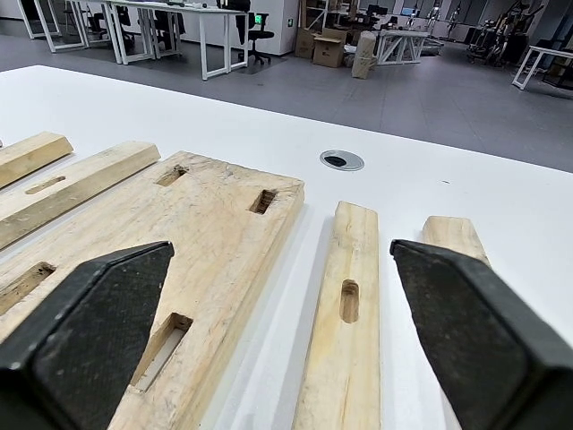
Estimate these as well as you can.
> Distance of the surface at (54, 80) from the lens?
The surface at (54, 80) sits about 0.505 meters away.
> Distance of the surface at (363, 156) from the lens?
The surface at (363, 156) sits about 0.372 meters away.
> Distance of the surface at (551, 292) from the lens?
The surface at (551, 292) sits about 0.210 meters away.
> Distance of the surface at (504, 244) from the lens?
The surface at (504, 244) sits about 0.252 meters away.
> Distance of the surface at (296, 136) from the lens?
The surface at (296, 136) sits about 0.403 meters away.
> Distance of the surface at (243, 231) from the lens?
The surface at (243, 231) sits about 0.194 meters away.
